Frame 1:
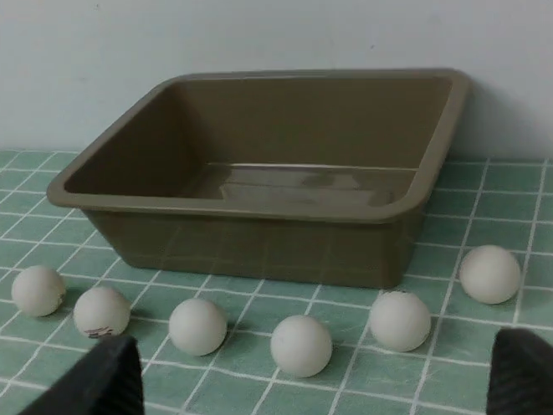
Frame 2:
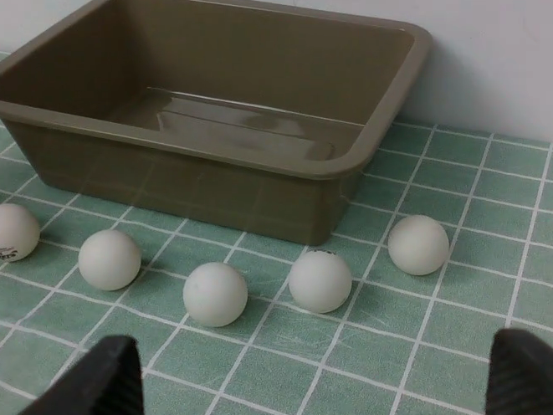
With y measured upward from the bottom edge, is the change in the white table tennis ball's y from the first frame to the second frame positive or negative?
positive
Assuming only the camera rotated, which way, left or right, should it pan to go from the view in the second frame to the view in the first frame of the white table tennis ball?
right
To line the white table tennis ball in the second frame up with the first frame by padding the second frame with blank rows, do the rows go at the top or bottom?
top
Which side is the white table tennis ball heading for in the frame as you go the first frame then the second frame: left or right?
right
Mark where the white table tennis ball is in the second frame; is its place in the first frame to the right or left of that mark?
left
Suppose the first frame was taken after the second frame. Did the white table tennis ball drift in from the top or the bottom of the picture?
the top
